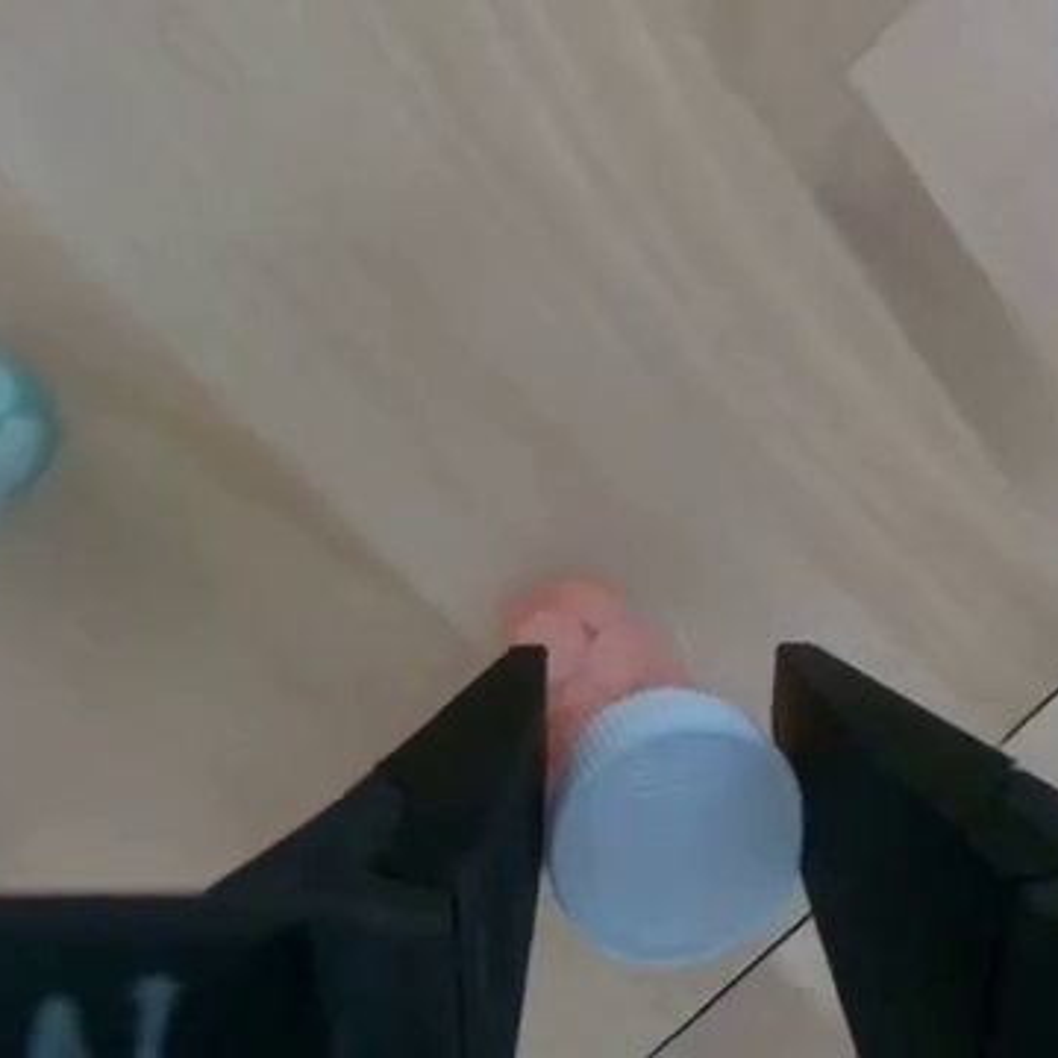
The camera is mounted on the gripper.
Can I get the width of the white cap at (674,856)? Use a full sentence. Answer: The width across the white cap at (674,856) works out to 2.5 centimeters.
